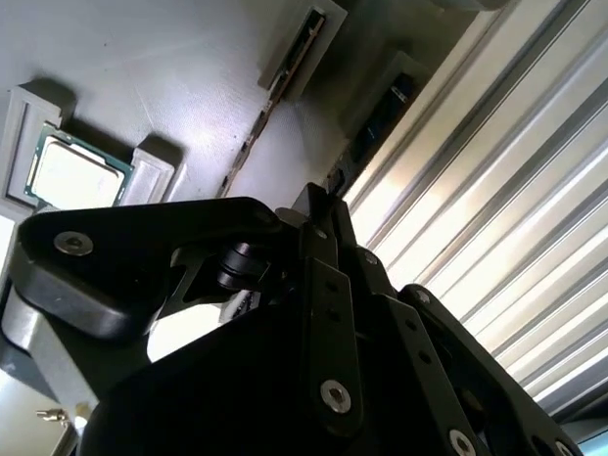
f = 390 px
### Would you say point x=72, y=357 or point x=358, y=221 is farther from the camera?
Point x=358, y=221

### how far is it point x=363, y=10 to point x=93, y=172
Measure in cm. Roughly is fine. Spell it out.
Thirteen centimetres

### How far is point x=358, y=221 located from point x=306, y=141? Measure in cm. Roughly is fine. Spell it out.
Five centimetres

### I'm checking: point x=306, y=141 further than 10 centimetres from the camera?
Yes

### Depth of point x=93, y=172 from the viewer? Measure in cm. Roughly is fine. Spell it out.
Sixteen centimetres

